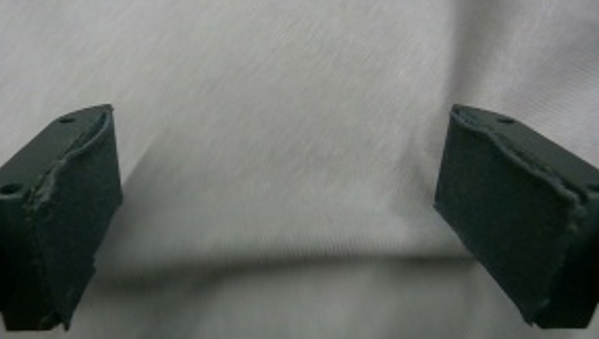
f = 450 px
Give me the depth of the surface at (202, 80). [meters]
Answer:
0.141
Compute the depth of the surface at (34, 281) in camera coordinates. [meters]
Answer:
0.070
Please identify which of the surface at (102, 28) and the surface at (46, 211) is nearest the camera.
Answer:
surface at (46, 211)
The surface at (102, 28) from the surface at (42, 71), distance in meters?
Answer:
0.025
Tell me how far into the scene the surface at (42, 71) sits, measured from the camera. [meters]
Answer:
0.138
